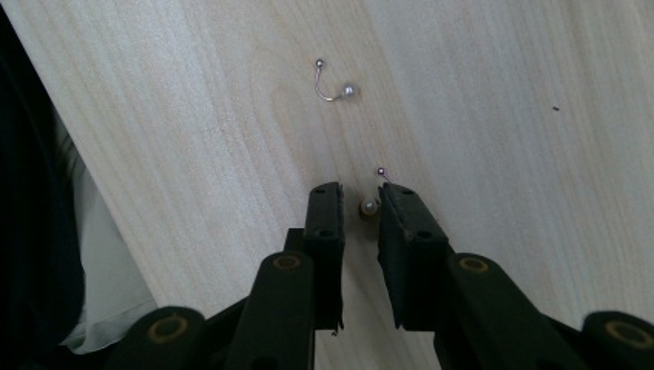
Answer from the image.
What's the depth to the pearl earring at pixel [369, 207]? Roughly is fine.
The camera is separated from the pearl earring at pixel [369, 207] by 11 cm.
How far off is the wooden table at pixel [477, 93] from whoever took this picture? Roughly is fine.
The depth of the wooden table at pixel [477, 93] is 11 cm.
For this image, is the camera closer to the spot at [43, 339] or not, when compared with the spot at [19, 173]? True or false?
False
